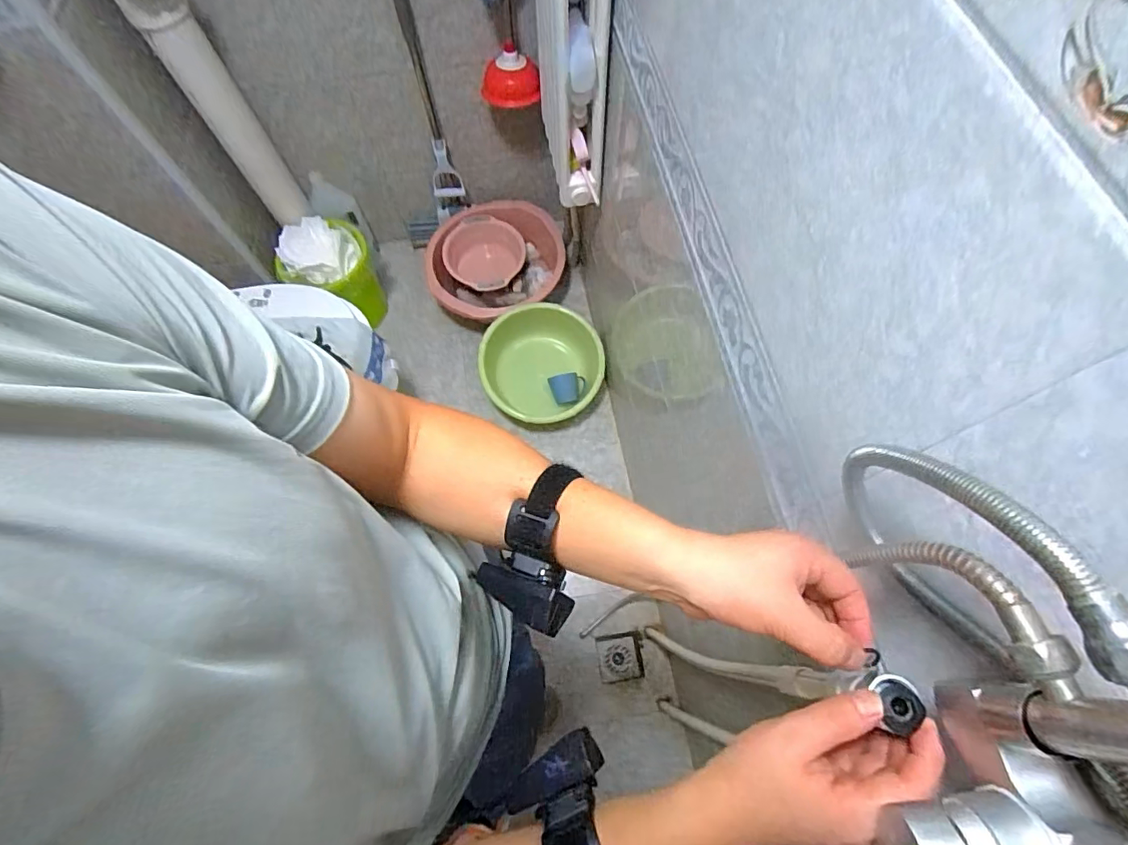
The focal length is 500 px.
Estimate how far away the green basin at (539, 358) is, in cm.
144.0
